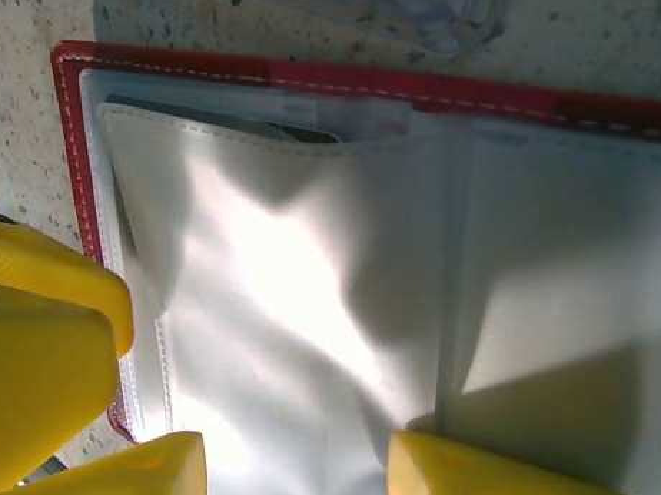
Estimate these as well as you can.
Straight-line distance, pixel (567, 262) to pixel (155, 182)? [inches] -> About 3 in apart.
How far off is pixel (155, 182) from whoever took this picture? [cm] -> 10 cm from the camera.
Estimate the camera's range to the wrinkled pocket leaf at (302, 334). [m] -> The camera is 0.09 m from the wrinkled pocket leaf at (302, 334).
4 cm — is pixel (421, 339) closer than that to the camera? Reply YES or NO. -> NO
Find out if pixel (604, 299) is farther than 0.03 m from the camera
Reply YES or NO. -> YES
